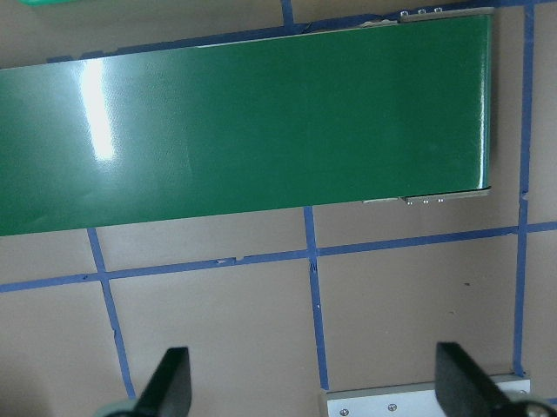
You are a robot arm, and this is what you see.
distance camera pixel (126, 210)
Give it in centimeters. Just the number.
37.8
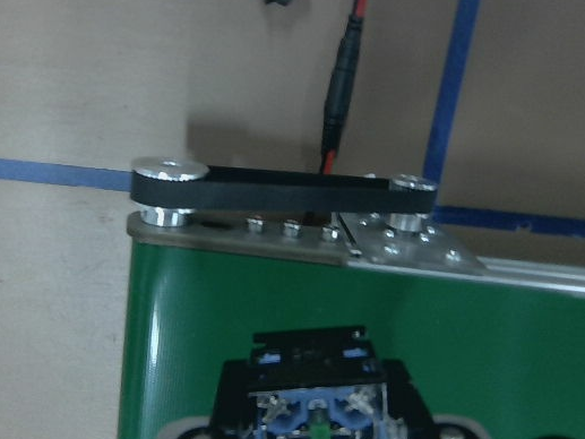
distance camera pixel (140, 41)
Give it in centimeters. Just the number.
23.0
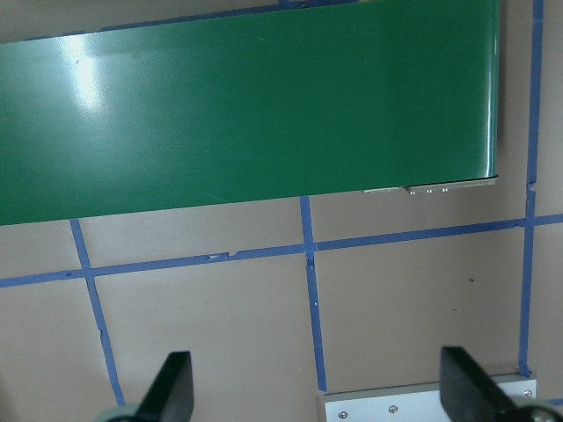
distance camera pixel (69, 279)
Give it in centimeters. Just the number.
45.4
